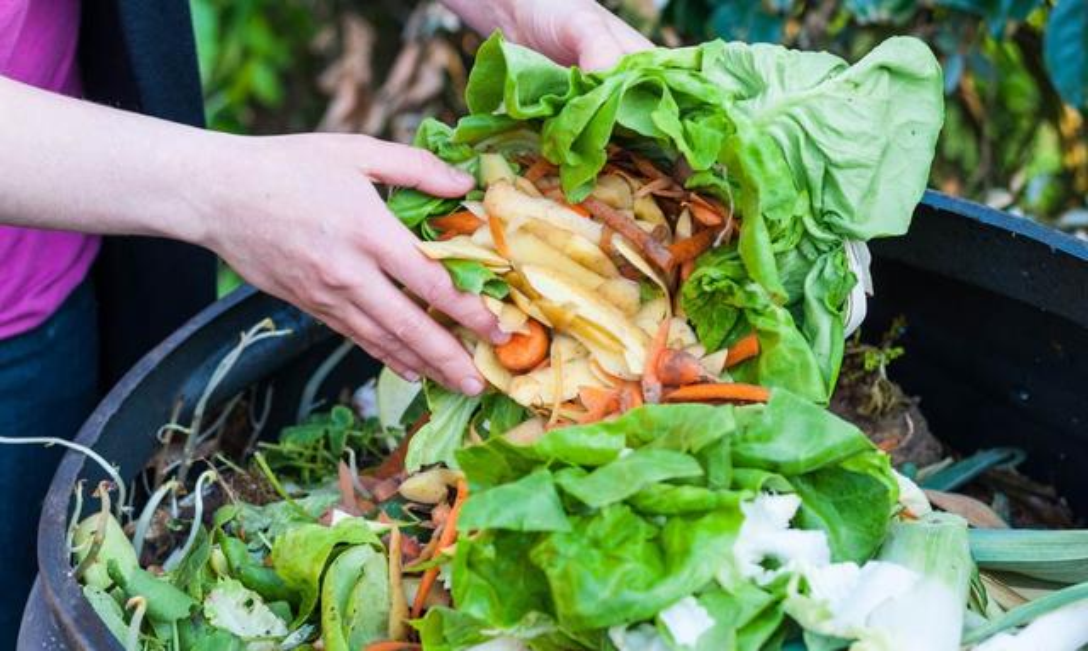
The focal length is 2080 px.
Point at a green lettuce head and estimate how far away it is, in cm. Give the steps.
Pixel: (745, 157)
Edges: (470, 90), (908, 223)
Size in the image = sqrt((908 - 470)^2 + (223 - 90)^2) = 458 px
Actual size ≈ 23.0 cm
Distance from the camera = focal length * actual size / size in the image = 2080 * 23.0 / 458 = 104.5 cm
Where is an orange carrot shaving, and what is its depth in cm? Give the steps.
Pixel: (442, 544)
Edges: (413, 617), (466, 483)
Size in the image = sqrt((466 - 413)^2 + (617 - 483)^2) = 144 px
Actual size ≈ 7.2 cm
Distance from the camera = focal length * actual size / size in the image = 2080 * 7.2 / 144 = 104.0 cm
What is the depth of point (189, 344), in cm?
121.2
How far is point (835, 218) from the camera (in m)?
1.05
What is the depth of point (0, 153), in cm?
99.3
